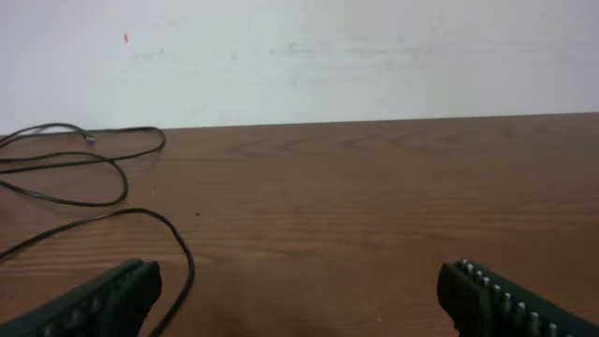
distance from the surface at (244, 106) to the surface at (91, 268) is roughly 37.8 centimetres
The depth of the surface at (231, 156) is 50.5 centimetres.
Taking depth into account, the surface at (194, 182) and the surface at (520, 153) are 55.0 centimetres apart.
